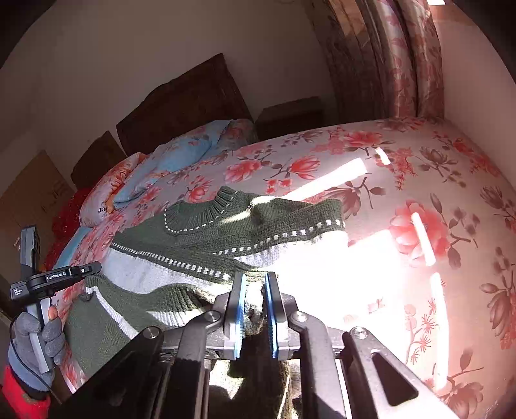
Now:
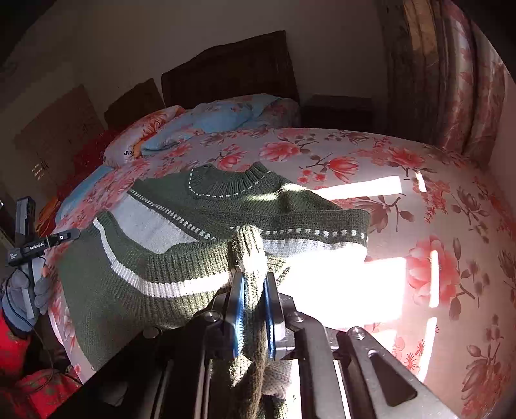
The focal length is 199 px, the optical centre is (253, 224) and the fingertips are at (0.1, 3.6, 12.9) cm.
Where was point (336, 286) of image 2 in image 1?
[328, 278]
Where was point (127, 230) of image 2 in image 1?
[119, 282]
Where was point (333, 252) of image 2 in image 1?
[315, 246]
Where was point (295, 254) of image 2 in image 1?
[279, 259]
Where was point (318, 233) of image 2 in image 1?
[295, 233]
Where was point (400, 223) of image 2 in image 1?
[373, 200]
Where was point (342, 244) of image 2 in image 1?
[321, 236]
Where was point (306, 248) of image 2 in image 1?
[288, 251]
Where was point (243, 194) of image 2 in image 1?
[217, 219]
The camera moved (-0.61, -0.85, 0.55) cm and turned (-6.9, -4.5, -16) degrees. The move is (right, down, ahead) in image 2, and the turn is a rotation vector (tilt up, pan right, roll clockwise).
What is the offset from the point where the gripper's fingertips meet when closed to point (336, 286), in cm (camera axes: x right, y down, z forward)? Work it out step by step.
In image 1: (328, 278)
Lens distortion: too large to triangulate
Depth ≈ 14.9 cm
Right of the camera ≈ 6.9 cm
Down from the camera ≈ 5.1 cm
Offset = (right, down, depth) - fingertips = (6.9, 5.1, 14.9) - (0.1, 3.6, 12.9) = (6.8, 1.5, 2.0) cm
Between the fingers? no
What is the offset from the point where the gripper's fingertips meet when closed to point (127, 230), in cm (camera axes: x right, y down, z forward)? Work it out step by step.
In image 1: (119, 282)
Lens distortion: too large to triangulate
Depth ≈ 25.8 cm
Right of the camera ≈ -19.0 cm
Down from the camera ≈ 0.9 cm
Offset = (right, down, depth) - fingertips = (-19.0, 0.9, 25.8) - (0.1, 3.6, 12.9) = (-19.1, -2.7, 12.9) cm
Between the fingers? no
